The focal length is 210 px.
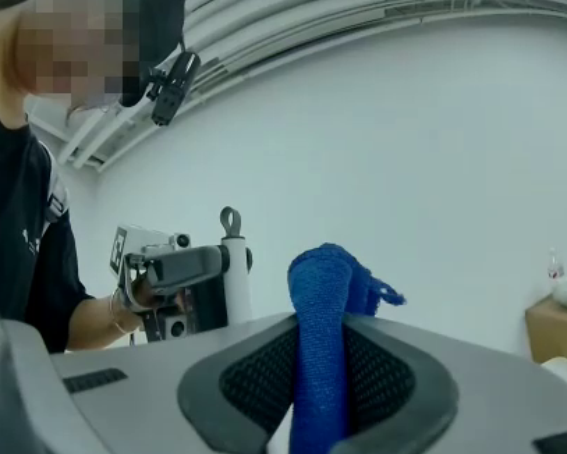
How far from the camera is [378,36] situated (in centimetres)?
109.5

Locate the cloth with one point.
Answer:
(323, 294)

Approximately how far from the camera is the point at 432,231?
2.523 ft

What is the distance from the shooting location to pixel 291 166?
3.682 feet

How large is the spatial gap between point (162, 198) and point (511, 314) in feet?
7.15

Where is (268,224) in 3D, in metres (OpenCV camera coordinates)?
(-0.080, -0.011, 1.107)

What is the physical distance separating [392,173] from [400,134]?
0.24 meters

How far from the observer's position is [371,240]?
2.878 feet

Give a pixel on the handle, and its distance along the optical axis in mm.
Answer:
(234, 280), 190 mm

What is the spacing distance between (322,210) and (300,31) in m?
1.30

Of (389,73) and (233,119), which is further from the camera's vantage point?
(233,119)

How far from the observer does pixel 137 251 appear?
0.723ft

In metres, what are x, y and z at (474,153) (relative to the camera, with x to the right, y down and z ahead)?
(0.927, -0.356, 0.733)

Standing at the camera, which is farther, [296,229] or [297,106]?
[297,106]

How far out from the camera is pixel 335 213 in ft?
3.19

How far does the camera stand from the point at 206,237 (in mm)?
1254

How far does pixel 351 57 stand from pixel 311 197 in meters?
1.06

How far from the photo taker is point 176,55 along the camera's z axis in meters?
1.12

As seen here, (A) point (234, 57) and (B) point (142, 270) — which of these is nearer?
(B) point (142, 270)
